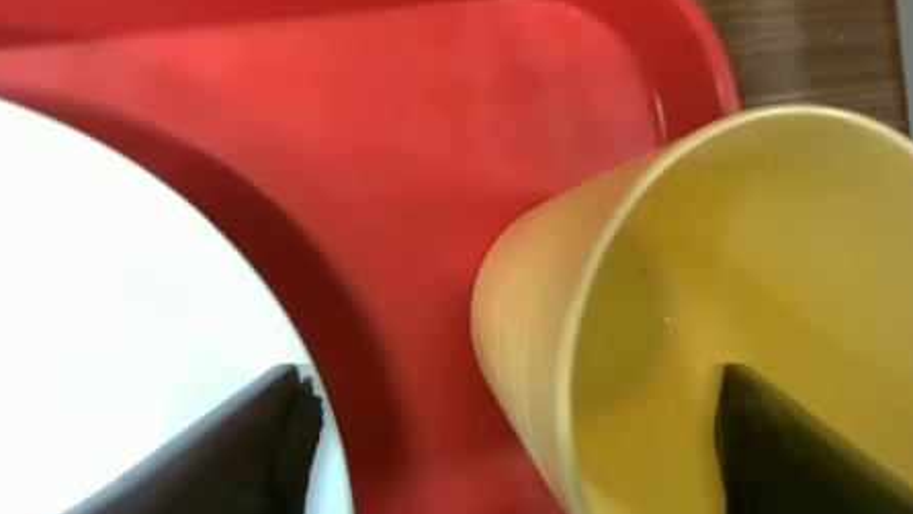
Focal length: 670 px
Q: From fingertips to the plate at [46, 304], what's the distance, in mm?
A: 99
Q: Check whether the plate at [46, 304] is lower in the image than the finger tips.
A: no
